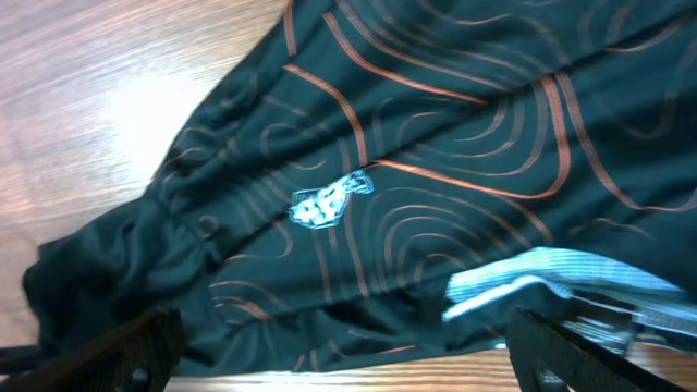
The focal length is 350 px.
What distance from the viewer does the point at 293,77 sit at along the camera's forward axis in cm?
22.5

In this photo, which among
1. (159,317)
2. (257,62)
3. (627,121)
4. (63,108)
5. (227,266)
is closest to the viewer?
(159,317)

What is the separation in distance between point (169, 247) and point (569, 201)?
0.27 metres

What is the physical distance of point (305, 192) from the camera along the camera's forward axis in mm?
237

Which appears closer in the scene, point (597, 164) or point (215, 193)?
point (597, 164)

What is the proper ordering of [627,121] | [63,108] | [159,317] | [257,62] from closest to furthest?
[159,317] → [627,121] → [257,62] → [63,108]

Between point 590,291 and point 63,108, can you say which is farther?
point 63,108

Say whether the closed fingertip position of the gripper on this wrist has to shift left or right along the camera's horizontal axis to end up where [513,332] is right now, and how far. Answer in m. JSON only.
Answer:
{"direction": "right", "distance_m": 0.046}

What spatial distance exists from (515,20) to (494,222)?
0.12 meters

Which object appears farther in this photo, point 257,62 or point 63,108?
point 63,108

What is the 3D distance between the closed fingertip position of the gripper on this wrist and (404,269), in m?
0.14

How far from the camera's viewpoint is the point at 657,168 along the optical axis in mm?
185

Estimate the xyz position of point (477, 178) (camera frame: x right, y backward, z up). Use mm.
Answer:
(79, -210, 10)

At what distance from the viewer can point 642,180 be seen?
7.38 inches

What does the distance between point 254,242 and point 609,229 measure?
0.22 metres

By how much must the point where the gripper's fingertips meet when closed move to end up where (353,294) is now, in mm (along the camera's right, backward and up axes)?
(6, -140, -31)

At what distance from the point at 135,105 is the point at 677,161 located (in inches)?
13.74

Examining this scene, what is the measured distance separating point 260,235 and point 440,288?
0.13 meters

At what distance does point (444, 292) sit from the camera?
0.22 meters

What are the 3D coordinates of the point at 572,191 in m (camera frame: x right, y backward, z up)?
(0.127, -0.196, 0.002)

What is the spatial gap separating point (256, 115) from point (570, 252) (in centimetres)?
20.8

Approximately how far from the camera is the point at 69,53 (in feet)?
0.92

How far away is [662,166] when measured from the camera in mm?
185

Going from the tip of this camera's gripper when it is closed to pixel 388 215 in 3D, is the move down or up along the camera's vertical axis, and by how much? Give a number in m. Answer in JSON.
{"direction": "up", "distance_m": 0.022}

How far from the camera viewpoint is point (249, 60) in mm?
235

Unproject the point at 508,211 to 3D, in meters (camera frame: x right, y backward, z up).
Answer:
(0.095, -0.206, -0.010)

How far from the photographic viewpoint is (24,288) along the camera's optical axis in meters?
0.29
